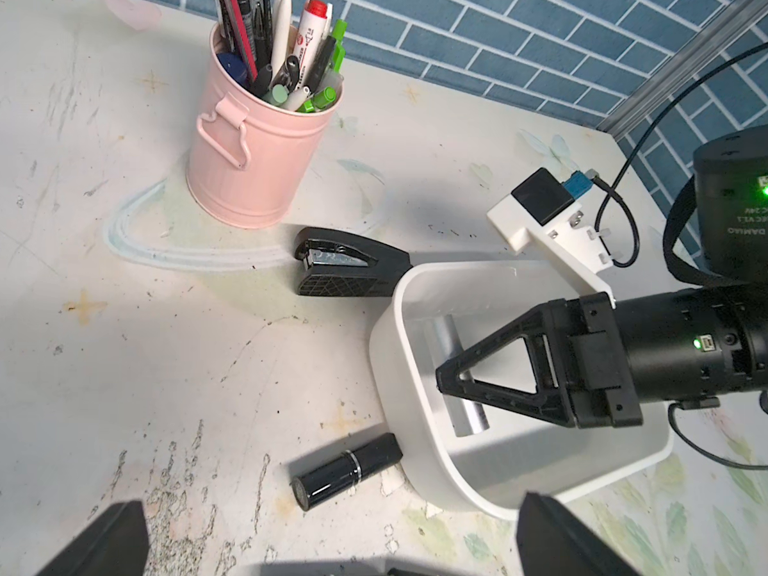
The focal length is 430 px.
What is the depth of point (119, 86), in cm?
37.7
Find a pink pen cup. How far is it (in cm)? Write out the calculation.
Pixel: (252, 145)
Edges: (199, 114), (308, 165)
Apparent size = √((308 - 199)² + (165 - 114)²) = 120 px
Physical size ≈ 8.2 cm
Depth = focal length × physical size / apparent size = 430 × 8.2 / 120 = 29.4 cm
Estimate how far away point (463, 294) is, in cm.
36.9
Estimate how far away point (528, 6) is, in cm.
58.1
